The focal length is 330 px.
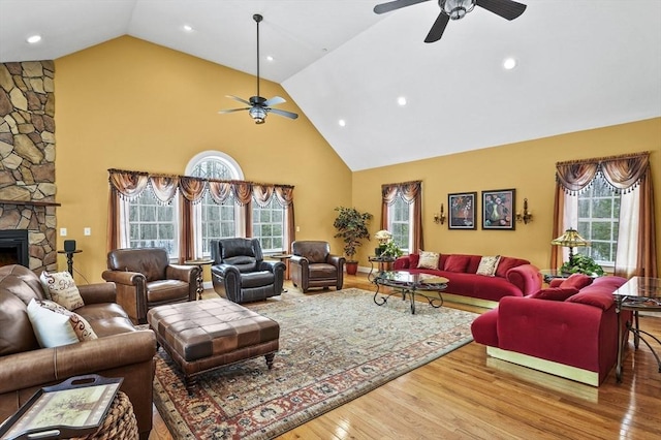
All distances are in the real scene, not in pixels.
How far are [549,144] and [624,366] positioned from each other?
3836 millimetres

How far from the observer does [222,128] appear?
6824mm

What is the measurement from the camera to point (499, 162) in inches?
248

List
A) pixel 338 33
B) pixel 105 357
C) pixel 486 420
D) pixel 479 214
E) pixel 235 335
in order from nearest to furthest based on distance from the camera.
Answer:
pixel 105 357 → pixel 486 420 → pixel 235 335 → pixel 338 33 → pixel 479 214

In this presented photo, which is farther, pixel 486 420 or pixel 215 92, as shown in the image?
pixel 215 92

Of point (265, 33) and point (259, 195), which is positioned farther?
point (259, 195)

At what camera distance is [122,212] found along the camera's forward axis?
5.72 meters

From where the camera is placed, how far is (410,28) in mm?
5055

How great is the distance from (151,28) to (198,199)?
2.98 m

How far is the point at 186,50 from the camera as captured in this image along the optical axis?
6.27 m

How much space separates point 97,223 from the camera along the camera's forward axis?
548 centimetres

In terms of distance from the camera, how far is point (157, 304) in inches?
172

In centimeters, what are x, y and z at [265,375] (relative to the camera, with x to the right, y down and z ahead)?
(-57, 137, 291)

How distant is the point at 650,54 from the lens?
4.08m

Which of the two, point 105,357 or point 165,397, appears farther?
point 165,397

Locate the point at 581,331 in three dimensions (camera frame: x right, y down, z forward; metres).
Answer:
(2.04, 0.90, 2.67)

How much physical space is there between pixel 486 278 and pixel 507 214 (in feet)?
5.04

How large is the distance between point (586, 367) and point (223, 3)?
6012 mm

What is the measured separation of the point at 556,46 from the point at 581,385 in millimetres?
4170

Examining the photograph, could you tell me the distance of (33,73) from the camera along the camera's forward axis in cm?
491

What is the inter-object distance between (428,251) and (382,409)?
529 centimetres

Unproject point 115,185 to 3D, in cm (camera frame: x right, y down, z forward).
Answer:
(-362, -58, 555)

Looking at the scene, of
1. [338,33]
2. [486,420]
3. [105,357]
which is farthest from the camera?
[338,33]
